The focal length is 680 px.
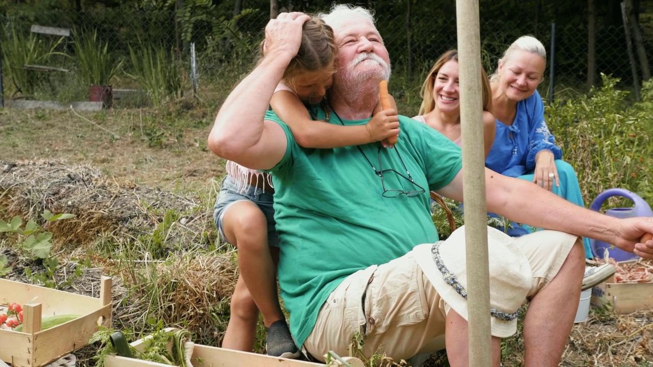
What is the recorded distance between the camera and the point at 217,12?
1087cm

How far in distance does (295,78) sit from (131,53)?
700 centimetres

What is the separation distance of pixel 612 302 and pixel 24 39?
9.41 metres

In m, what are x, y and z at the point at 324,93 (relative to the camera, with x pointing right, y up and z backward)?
(-0.01, 0.31, -2.33)

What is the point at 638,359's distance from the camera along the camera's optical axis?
2742 millimetres

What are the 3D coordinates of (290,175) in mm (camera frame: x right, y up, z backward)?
(-116, 26, -2199)

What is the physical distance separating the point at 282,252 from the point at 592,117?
3.35 m

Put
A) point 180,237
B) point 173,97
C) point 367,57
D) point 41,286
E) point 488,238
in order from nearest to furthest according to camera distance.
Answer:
point 488,238
point 367,57
point 41,286
point 180,237
point 173,97

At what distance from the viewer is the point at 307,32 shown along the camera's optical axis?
221 cm

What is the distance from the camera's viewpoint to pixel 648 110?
473 cm

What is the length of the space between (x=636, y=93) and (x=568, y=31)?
155 centimetres

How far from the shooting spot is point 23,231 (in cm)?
335

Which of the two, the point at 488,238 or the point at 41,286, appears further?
the point at 41,286

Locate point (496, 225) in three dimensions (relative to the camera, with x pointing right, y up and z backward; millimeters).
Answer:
(825, -202, -3305)

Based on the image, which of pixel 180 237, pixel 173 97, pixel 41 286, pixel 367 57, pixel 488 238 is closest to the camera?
pixel 488 238

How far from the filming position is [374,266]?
2025mm

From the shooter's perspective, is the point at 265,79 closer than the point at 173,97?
Yes

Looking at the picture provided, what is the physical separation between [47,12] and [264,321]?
35.5ft

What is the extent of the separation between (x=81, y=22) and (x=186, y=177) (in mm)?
6635

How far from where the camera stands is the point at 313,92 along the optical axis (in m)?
2.32

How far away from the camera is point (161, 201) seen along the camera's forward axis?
428 cm

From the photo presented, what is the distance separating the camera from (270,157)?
6.73 ft

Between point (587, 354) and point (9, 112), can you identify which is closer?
point (587, 354)
